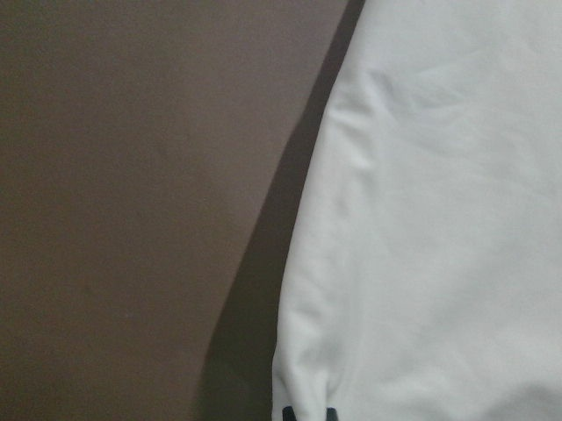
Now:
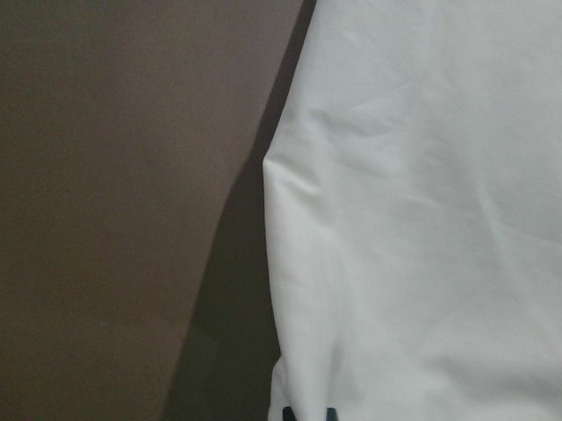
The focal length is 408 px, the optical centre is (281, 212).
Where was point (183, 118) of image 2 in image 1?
[227, 76]
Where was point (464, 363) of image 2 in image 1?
[531, 375]
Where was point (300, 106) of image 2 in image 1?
[359, 67]
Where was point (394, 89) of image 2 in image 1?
[468, 54]
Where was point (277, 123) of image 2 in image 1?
[331, 86]
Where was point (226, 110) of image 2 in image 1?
[275, 69]
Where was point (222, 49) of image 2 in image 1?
[274, 0]
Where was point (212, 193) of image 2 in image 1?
[253, 161]
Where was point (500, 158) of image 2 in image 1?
out of view
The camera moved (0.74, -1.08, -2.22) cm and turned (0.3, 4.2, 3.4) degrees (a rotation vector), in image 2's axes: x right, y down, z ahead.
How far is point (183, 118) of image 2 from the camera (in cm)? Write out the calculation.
In image 1: (227, 76)
Lens distortion: small
Without the rotation = (227, 76) rotated by (-0.3, -4.2, -3.4) degrees = (188, 81)
Disparity in y = 81 - 118 = -37 px
Pixels from centre = 81 - 212 = -131 px
Depth = (focal length * move down - pixels from centre * move ahead) / disparity = (408 * (-1.08) - (-131) * (-2.22)) / (-37) = (-440.64 - 290.82) / (-37) = -731.46 / (-37) = 19.8 cm
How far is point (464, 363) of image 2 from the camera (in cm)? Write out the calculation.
In image 1: (531, 375)
Lens distortion: small
Without the rotation = (531, 375) rotated by (-0.3, -4.2, -3.4) degrees = (501, 357)
Disparity in x = 501 - 464 = 37 px
Pixels from centre = 501 - 281 = 220 px
Depth = (focal length * move right - pixels from centre * move ahead) / disparity = (408 * 0.74 - 220 * (-2.22)) / 37 = (301.92 - (-488.4)) / 37 = 790.32 / 37 = 21.4 cm
